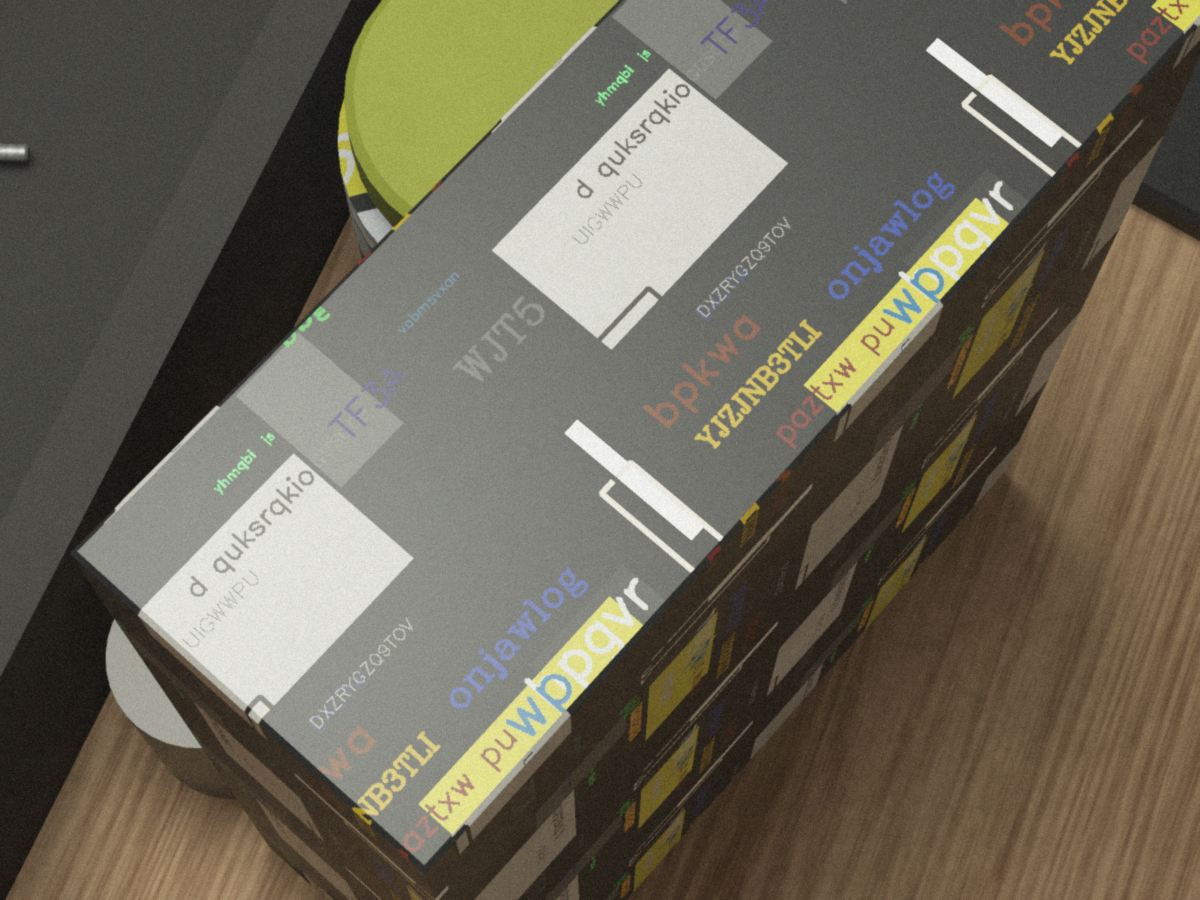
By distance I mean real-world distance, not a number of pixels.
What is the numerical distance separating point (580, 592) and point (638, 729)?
0.193 feet

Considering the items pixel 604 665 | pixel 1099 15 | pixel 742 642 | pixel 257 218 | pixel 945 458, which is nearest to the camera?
pixel 604 665

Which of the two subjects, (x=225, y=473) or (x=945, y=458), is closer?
(x=225, y=473)

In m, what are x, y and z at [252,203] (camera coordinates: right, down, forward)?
(-0.069, -0.049, 0.526)

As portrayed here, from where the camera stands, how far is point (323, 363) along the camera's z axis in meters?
0.353

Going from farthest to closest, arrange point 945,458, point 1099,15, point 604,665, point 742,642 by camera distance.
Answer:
point 945,458 > point 742,642 > point 1099,15 > point 604,665

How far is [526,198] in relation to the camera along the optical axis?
361 mm

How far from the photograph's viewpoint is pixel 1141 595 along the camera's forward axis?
0.573 meters

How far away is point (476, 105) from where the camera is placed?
0.501m

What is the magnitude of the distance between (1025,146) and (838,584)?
131mm

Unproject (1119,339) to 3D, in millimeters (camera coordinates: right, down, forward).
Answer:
(117, -25, 592)

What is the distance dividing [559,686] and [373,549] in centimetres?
3.1

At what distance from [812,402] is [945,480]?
0.154 meters

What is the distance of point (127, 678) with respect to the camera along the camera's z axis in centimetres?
51.4

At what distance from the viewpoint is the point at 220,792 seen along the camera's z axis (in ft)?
1.813

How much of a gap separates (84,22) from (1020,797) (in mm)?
278

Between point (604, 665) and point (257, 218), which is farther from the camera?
point (257, 218)

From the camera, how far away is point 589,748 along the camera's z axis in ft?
1.215

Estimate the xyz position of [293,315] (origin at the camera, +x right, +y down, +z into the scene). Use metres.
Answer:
(-0.069, -0.030, 0.589)

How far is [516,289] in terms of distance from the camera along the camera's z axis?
1.170ft

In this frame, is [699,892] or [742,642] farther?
[699,892]

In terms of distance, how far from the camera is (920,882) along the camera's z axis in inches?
21.78

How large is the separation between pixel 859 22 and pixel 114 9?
11.46 inches
